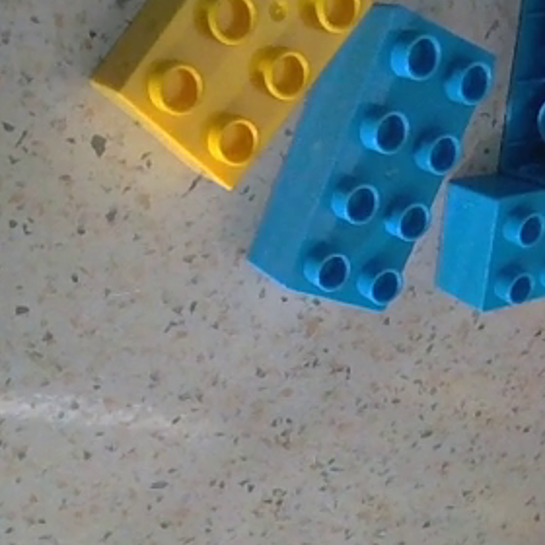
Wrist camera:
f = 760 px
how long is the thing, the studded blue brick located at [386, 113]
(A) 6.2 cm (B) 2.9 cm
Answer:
(A) 6.2 cm
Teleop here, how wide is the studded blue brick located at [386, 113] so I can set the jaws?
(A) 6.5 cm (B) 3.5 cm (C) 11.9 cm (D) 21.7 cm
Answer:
(B) 3.5 cm
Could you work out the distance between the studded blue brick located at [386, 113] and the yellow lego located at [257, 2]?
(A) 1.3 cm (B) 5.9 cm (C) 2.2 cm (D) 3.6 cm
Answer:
(D) 3.6 cm
